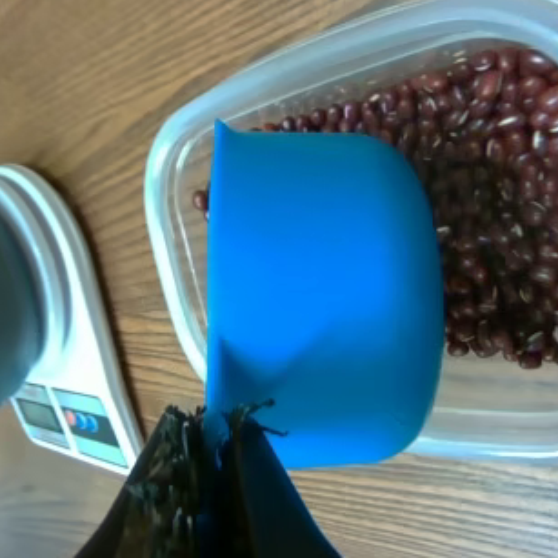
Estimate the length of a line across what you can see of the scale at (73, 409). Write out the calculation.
True span ≈ 22.0 cm
Opposite edges: (5, 165), (88, 463)
Apparent span = √((88 − 5)² + (463 − 165)²) = 309 px
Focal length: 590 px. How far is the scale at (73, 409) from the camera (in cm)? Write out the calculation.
Distance from the camera = focal length × true span ÷ apparent span = 590 × 22.0 ÷ 309 = 42.0 cm
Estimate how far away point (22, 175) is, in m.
0.39
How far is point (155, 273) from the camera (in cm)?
34.5
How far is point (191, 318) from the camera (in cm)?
22.1
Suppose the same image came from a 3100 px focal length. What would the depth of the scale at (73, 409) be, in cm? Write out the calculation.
Distance from the camera = focal length × true span ÷ apparent span = 3100 × 22.0 ÷ 309 = 220.7 cm
